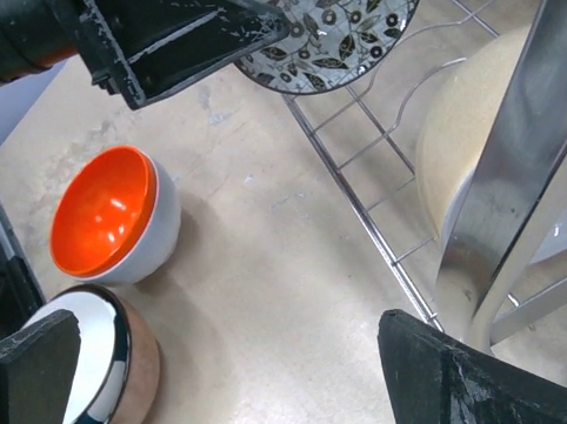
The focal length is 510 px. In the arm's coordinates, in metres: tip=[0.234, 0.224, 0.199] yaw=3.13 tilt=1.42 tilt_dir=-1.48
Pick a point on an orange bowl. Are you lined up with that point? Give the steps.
Orange bowl: pixel (101, 217)
Where the gripper would land if lowered vertically: (414, 422)
Gap right in the picture ≈ -0.216 m
Gap up in the picture ≈ 0.184 m
Picture right, in the arm's axes = (cos(yaw), sin(yaw)) = (cos(3.13), sin(3.13)) = (-1.000, 0.012)
Picture up, in the arm's axes = (-sin(yaw), cos(yaw)) = (-0.012, -1.000)
Move = gap right × picture right + gap up × picture up = -0.216 × (-1.000, 0.012) + 0.184 × (-0.012, -1.000) = (0.214, -0.187) m
New position = tip + move = (0.234, 0.224) + (0.214, -0.187) = (0.448, 0.037) m
Length of the move = √(0.214² + (-0.187)²) = 0.284 m
Lined up (within 0.02 m)? 0.284 ≥ 0.02, so no
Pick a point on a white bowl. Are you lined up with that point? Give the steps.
White bowl: pixel (146, 257)
Where the gripper would land if lowered vertically: (414, 422)
Gap right in the picture ≈ -0.165 m
Gap up in the picture ≈ 0.131 m
Picture right, in the arm's axes = (cos(yaw), sin(yaw)) = (cos(3.13), sin(3.13)) = (-1.000, 0.012)
Picture up, in the arm's axes = (-sin(yaw), cos(yaw)) = (-0.012, -1.000)
Move = gap right × picture right + gap up × picture up = -0.165 × (-1.000, 0.012) + 0.131 × (-0.012, -1.000) = (0.163, -0.133) m
New position = tip + move = (0.234, 0.224) + (0.163, -0.133) = (0.397, 0.091) m
Length of the move = √(0.163² + (-0.133)²) = 0.210 m
Lined up (within 0.02 m)? 0.210 ≥ 0.02, so no
